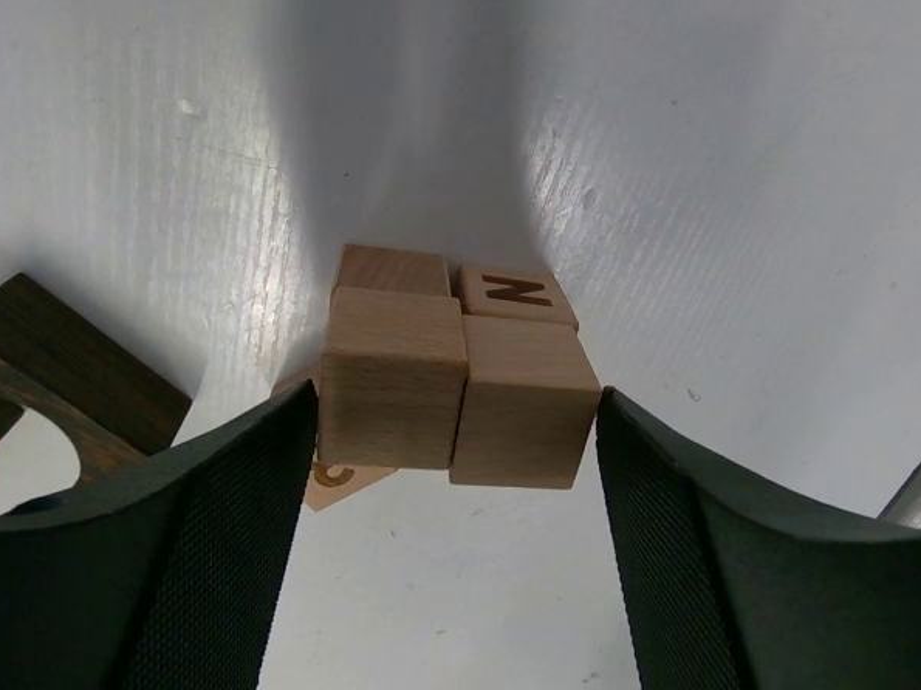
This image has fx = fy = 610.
[request] To get the dark brown block near (51, 364) to the horizontal middle of the wrist-camera image, which way does it need to be moved sideways? Answer in JSON.
[reply] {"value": "right"}
[request] Which horizontal direction in the frame should the gripper slide to line up with the small pale block near (533, 389)? Answer in JSON.
[reply] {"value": "right"}
